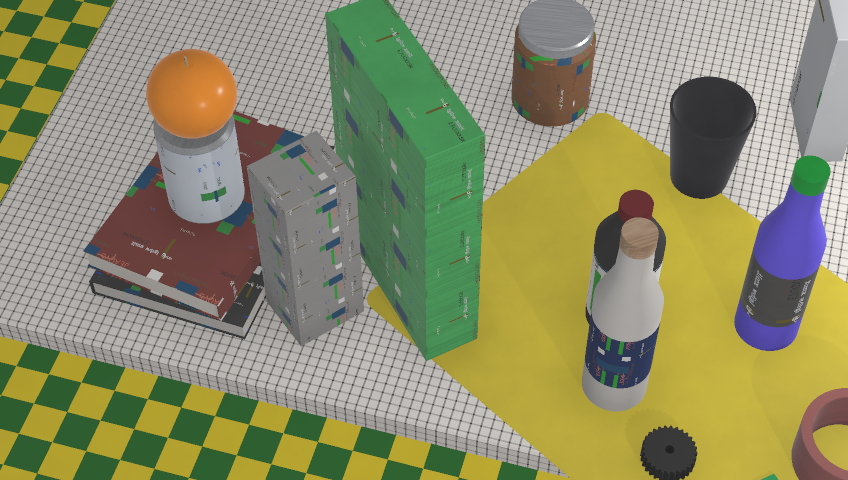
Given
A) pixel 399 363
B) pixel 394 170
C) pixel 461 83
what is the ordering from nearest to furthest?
pixel 394 170 → pixel 399 363 → pixel 461 83

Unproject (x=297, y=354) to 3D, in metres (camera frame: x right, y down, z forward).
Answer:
(-0.119, 0.107, 1.488)

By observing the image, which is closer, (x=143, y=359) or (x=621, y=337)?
(x=621, y=337)

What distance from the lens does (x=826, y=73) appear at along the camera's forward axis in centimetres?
152.4

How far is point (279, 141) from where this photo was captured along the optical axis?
1.585 m

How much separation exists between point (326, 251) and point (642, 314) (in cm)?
28.5

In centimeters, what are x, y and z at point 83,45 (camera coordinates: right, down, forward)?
(-61.2, -34.9, 285.2)

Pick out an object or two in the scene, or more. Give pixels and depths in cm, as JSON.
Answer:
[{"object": "gear", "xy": [668, 453], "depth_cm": 140.4}, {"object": "jar", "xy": [553, 62], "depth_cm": 157.5}]

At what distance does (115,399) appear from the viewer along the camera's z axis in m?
2.407

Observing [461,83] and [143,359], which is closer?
[143,359]

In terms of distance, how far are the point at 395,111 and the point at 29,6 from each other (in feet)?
5.934

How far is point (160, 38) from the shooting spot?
173.6 centimetres

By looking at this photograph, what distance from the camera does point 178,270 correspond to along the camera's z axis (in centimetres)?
149.0

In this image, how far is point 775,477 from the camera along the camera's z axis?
140.4 cm

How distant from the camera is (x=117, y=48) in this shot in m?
1.727

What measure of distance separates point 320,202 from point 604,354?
0.280 metres

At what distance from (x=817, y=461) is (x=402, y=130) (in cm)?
46.0

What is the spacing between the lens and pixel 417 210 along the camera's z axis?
131.9 centimetres
